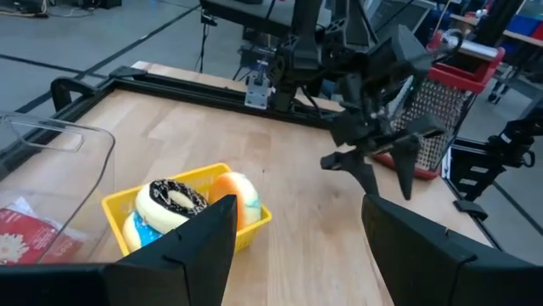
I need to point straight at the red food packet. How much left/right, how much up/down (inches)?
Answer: left by 9.5 / down by 4.0
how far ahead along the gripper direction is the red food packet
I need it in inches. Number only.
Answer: 4.7
